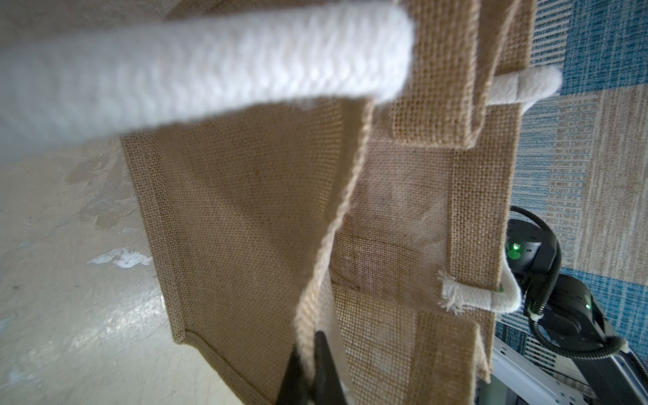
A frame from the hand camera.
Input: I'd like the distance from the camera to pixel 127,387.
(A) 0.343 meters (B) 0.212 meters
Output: B
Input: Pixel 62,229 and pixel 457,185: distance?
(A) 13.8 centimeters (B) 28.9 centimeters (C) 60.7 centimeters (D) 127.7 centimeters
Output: B
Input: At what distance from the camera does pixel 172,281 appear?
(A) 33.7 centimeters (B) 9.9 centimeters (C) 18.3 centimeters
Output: C
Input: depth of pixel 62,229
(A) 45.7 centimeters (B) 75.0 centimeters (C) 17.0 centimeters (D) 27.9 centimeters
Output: C
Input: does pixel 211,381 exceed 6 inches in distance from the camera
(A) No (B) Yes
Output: B
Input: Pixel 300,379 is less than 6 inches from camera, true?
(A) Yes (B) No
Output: A
